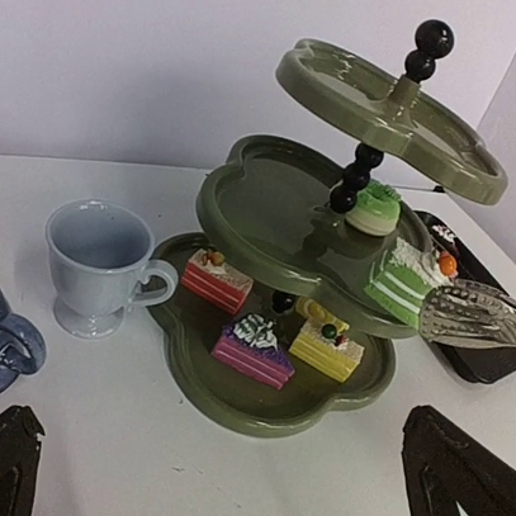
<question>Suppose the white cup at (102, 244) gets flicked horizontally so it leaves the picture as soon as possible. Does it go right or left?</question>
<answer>left</answer>
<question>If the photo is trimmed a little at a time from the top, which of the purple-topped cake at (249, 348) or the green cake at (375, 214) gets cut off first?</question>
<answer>the green cake</answer>
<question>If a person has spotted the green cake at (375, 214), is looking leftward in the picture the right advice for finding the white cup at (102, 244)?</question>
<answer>yes</answer>
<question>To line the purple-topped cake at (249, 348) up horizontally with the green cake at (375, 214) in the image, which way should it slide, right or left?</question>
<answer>right</answer>
